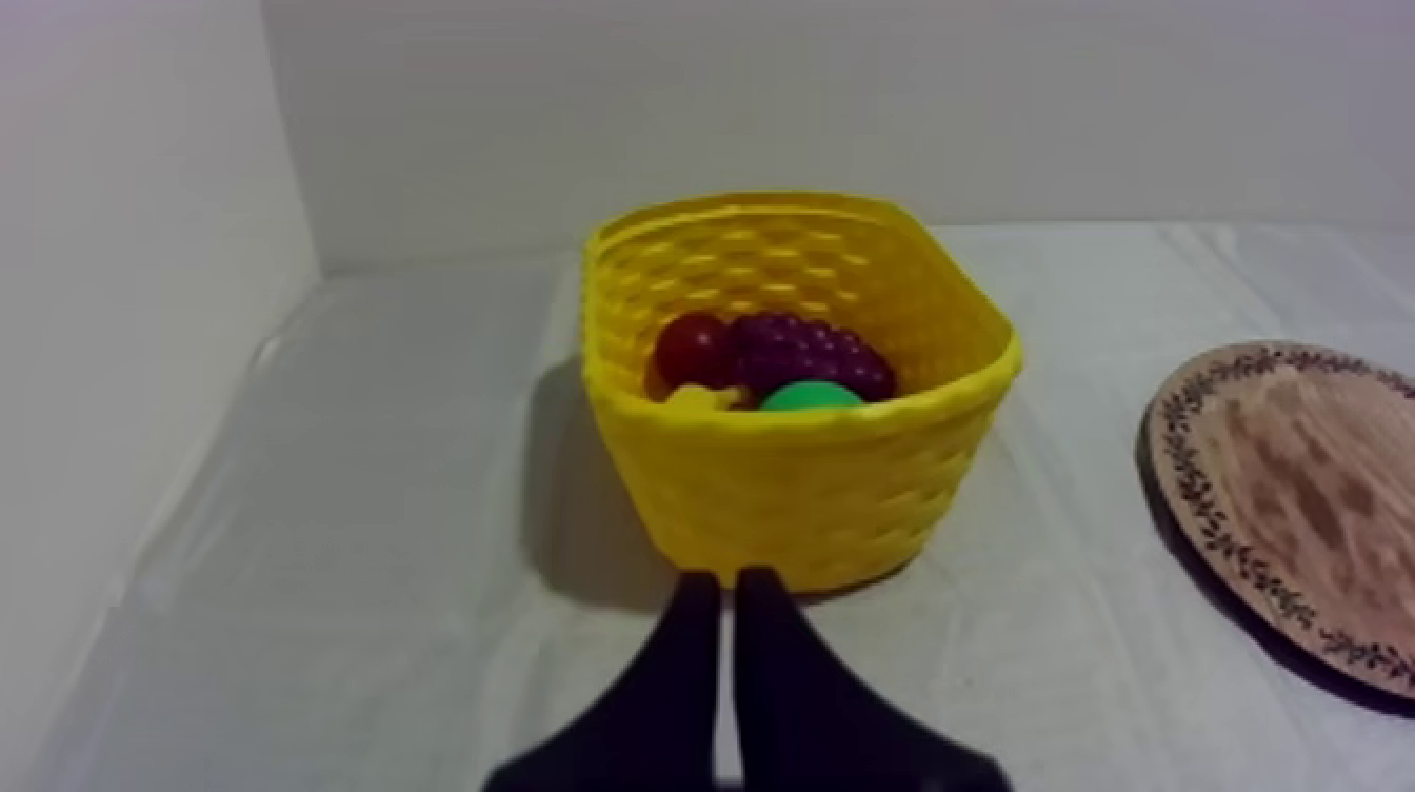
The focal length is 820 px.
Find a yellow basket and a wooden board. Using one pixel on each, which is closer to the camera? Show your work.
Yellow basket: pixel (801, 506), depth ≈ 31.8 cm
Wooden board: pixel (1306, 506), depth ≈ 35.8 cm
Compare the depths: 31.8 < 35.8
Closer: yellow basket
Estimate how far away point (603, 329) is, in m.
0.424
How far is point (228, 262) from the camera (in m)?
0.538
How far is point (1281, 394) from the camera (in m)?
0.439
